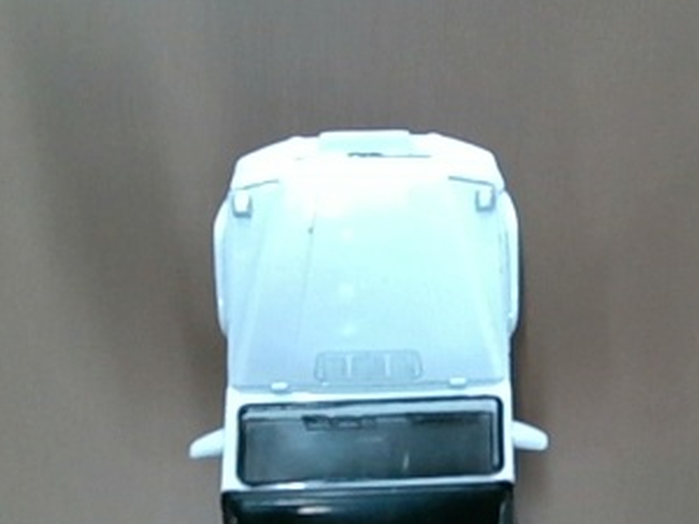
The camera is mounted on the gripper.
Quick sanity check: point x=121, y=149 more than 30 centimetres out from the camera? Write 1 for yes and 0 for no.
0
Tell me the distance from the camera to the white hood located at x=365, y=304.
About 14.3 centimetres
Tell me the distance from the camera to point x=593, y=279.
About 17.4 centimetres
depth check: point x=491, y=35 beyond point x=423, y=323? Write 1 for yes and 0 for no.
1
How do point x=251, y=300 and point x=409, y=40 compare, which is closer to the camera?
Point x=251, y=300
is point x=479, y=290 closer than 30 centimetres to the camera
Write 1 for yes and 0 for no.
1
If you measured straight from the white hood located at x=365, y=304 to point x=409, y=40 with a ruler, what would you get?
About 5.5 centimetres
